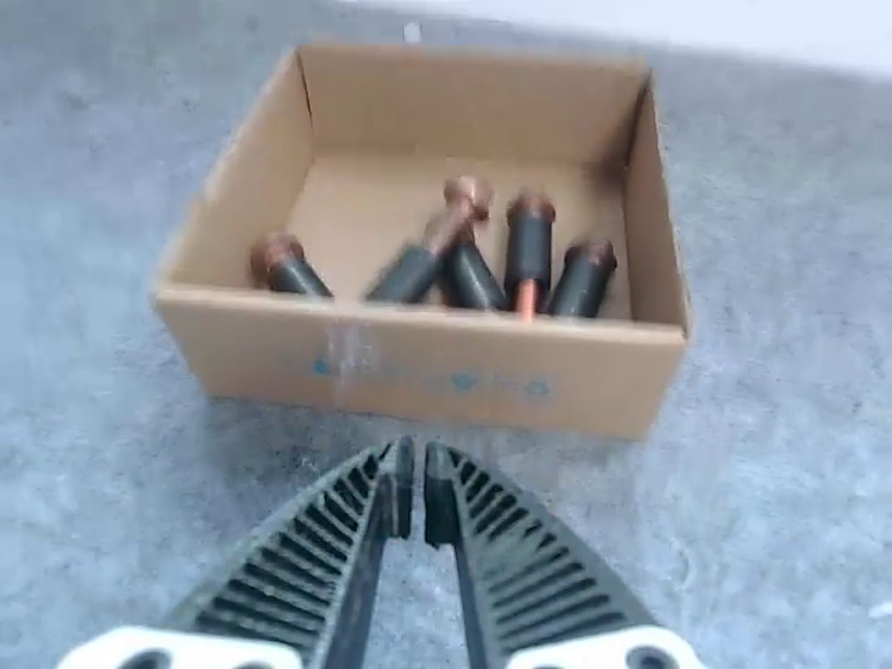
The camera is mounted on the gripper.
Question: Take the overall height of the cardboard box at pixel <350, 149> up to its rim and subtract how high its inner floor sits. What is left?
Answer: ~5.0 centimeters

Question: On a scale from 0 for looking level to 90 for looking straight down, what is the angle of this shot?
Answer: ~50 degrees

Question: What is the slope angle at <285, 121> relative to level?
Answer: ~87 degrees

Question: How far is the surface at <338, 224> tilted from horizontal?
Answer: ~0 degrees

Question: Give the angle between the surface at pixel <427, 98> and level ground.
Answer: ~89 degrees

